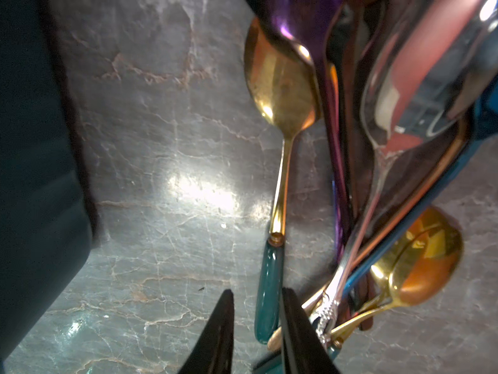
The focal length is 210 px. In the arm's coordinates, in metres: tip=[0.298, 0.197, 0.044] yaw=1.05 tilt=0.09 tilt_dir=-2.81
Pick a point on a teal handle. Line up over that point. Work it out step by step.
Teal handle: pixel (270, 290)
Going straight down, the gripper lands at: (261, 258)
Error right in the image ≈ 0.006 m
Error up in the image ≈ -0.020 m
Image right, in the arm's axes = (cos(yaw), sin(yaw)) = (cos(1.05), sin(1.05)) = (0.498, 0.867)
Image up, in the arm's axes = (-sin(yaw), cos(yaw)) = (-0.867, 0.498)
Move = error right · image right + error up · image up = 0.006 · (0.498, 0.867) + (-0.020) · (-0.867, 0.498) = (0.020, -0.005) m
New position = tip + move = (0.298, 0.197) + (0.020, -0.005) = (0.318, 0.192) m
Length of the move = √(0.020² + (-0.005)²) = 0.021 m
Lined up before the move (within 0.02 m)? 0.021 ≥ 0.02, so no
